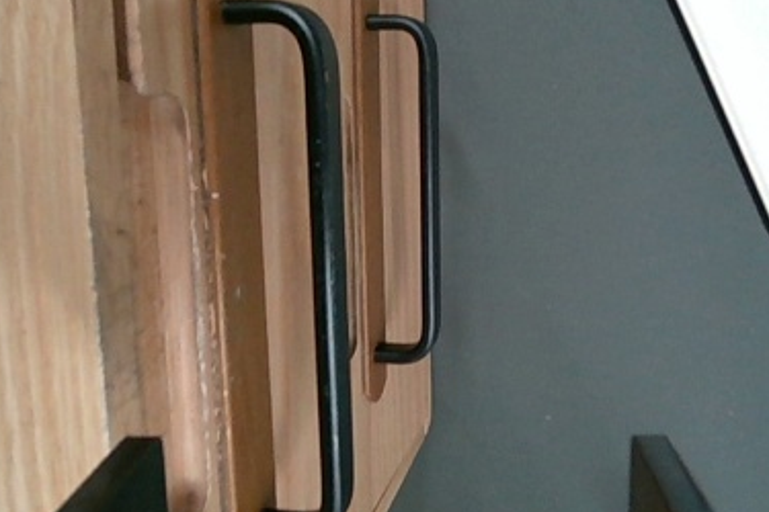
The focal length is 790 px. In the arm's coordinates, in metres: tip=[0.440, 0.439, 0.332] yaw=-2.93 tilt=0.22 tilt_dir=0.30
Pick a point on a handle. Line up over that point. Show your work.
Handle: pixel (390, 353)
Where the gripper would land: (547, 183)
Offset right in the picture ≈ -0.066 m
Offset up in the picture ≈ -0.066 m
Picture right, in the arm's axes = (cos(yaw), sin(yaw)) = (cos(-2.93), sin(-2.93)) = (-0.978, -0.210)
Picture up, in the arm's axes = (-sin(yaw), cos(yaw)) = (0.210, -0.978)
Move = offset right × picture right + offset up × picture up = -0.066 × (-0.978, -0.210) + (-0.066) × (0.210, -0.978) = (0.051, 0.078) m
Target = tip + move = (0.440, 0.439) + (0.051, 0.078) = (0.491, 0.517) m
Length of the move = √(0.051² + 0.078²) = 0.093 m
Lined up before moving (within 0.02 m)? 0.093 ≥ 0.02, so no
